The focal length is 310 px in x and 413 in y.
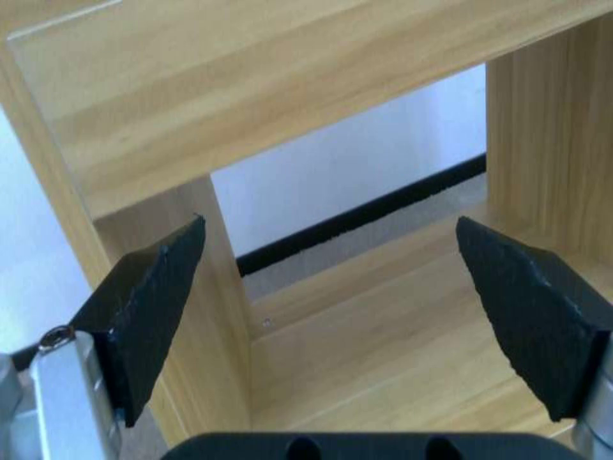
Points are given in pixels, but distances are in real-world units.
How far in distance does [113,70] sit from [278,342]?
0.43 metres

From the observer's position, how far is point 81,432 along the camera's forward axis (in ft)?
0.20

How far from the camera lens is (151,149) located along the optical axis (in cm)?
17.4

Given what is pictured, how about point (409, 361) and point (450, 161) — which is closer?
point (409, 361)

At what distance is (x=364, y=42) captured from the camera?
0.584ft

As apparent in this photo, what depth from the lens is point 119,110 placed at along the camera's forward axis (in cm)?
16.5

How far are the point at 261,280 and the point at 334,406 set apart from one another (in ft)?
1.49

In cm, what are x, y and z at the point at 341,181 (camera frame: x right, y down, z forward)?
(9.6, -10.1, 85.4)

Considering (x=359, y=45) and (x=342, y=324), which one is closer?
(x=359, y=45)

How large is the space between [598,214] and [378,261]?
33.4 cm

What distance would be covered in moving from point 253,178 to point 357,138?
11.22 inches

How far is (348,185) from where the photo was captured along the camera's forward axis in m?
0.86

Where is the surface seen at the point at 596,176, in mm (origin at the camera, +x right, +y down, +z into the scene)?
(390, -54, 415)

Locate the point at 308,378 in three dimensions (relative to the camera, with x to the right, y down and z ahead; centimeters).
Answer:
(0.2, 16.7, 46.6)

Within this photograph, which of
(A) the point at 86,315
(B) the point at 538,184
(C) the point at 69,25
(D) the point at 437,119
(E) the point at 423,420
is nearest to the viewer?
(A) the point at 86,315

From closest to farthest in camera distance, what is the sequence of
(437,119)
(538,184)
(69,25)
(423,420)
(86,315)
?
(86,315) < (69,25) < (423,420) < (538,184) < (437,119)

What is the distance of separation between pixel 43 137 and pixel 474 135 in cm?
98.8

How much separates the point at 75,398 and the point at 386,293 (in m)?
0.53

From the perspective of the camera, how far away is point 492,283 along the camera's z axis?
10.6 cm

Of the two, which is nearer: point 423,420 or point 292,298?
point 423,420

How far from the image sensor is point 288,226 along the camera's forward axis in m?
0.86

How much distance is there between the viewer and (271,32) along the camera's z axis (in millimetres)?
167

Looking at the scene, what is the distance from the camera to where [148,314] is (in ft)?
0.28
